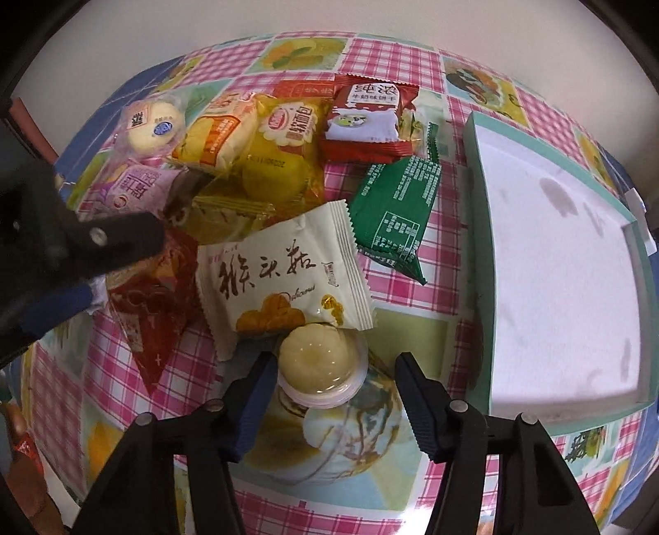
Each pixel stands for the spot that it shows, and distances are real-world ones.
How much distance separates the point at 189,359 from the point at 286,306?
7.0 cm

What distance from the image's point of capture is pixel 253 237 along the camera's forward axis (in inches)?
4.76

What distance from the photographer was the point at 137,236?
67 millimetres

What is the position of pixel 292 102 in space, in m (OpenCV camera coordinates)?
(-0.025, -0.114, 0.122)

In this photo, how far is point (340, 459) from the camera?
4.29 inches

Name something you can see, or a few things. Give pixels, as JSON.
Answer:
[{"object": "plain pale wall", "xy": [329, 20]}]

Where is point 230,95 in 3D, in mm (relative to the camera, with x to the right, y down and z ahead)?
(-81, -151, 142)

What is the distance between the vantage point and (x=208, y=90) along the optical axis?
0.682 feet

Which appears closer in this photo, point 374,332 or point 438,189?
point 374,332

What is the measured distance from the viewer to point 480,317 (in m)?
0.116

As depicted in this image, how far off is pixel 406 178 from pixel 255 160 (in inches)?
3.21

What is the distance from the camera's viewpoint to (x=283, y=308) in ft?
0.361

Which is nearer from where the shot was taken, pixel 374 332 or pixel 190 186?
pixel 374 332

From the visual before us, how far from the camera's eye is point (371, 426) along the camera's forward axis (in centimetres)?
11.4

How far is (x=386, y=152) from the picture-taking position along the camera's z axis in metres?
0.118

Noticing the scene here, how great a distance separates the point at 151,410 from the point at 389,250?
0.168 metres

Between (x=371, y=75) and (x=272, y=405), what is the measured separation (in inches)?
12.38
